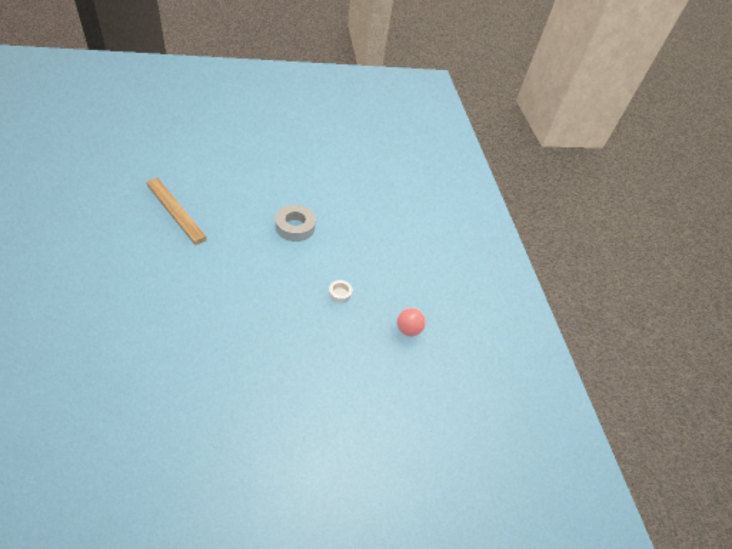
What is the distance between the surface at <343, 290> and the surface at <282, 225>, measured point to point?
around 0.148 m
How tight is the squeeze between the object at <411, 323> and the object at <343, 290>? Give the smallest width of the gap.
around 0.075 m
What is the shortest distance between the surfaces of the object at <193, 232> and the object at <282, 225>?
around 0.106 m
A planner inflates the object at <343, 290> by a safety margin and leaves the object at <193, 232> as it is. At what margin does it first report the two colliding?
around 0.206 m
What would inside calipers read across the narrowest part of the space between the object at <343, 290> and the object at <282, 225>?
around 0.103 m
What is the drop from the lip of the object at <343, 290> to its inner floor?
around 0.011 m
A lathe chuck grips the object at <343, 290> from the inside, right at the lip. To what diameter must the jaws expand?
around 0.023 m
